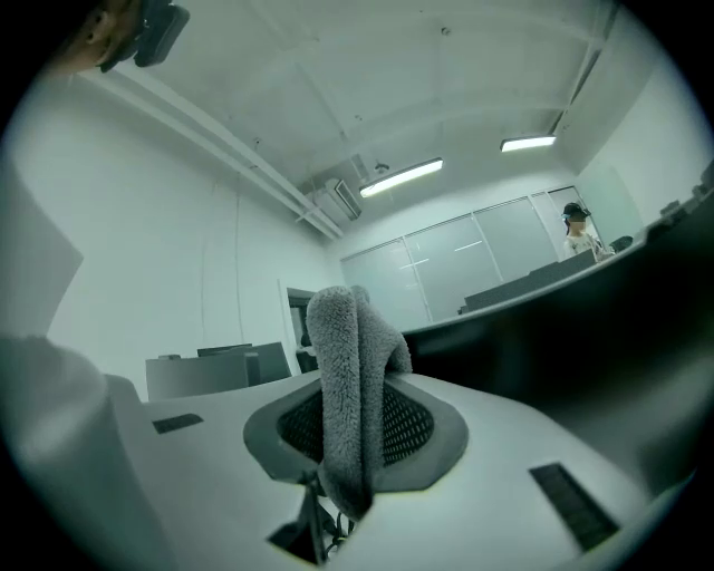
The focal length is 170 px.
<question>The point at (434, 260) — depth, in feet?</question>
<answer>8.1</answer>
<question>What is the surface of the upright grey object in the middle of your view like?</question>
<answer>It has a fuzzy, fleecy texture.</answer>
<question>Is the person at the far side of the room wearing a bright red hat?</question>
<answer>No, the headwear on the person at the far side of the room is dark, not bright red.</answer>
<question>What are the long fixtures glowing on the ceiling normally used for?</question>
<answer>Lighting the room</answer>
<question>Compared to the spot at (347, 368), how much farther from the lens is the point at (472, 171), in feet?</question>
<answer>7.4</answer>
